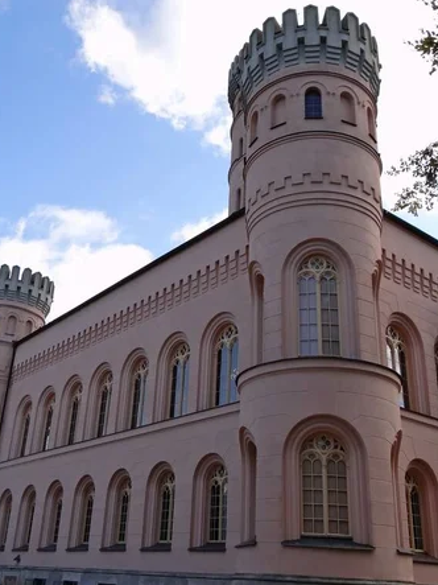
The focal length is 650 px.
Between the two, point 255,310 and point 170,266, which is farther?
point 170,266

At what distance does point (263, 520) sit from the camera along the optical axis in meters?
13.6

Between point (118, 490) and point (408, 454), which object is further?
point (118, 490)

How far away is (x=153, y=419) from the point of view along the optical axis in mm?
20343

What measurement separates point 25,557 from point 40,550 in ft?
4.41

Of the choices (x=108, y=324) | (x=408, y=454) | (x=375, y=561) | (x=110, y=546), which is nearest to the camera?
(x=375, y=561)

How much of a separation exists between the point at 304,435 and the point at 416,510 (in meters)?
4.80

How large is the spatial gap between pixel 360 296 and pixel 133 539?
33.5 feet

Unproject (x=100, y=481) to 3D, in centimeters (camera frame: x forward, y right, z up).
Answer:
(2180, -400, -638)

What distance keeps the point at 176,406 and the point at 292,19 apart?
11849mm

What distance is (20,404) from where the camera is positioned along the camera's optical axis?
30.0 meters

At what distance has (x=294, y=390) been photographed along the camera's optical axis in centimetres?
1422

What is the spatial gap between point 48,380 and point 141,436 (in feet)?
30.1

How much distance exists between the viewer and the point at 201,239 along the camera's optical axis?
20.6m

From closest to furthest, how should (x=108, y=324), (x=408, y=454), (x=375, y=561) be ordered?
(x=375, y=561)
(x=408, y=454)
(x=108, y=324)

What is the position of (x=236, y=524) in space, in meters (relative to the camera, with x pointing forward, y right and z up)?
(15.80, 0.43, -5.66)

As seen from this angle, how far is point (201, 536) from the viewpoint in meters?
17.2

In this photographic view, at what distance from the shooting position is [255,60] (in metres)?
18.8

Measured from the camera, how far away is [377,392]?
47.3 feet

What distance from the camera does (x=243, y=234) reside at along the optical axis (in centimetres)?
1886

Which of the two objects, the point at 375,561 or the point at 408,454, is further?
the point at 408,454

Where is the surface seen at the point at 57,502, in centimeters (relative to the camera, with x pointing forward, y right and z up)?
(2496, -627, -814)

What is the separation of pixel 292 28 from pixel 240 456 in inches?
460
